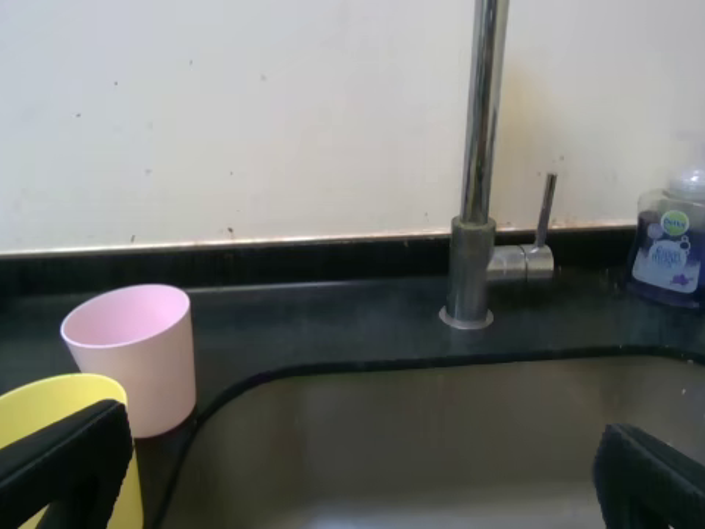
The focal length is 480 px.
the yellow cup near <35, 404> forward distance from tips along the gripper's axis = 0.11 metres
fingers to the soap bottle near <689, 219> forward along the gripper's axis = 0.33 metres
side shift to align with the yellow cup near <35, 404> = left by 0.17 metres
sideways move to the soap bottle near <689, 219> = right by 0.28 metres
remaining end effector advance to the faucet near <483, 263> = 0.29 metres
the pink cup near <127, 329> axial distance ahead of gripper = 0.20 metres
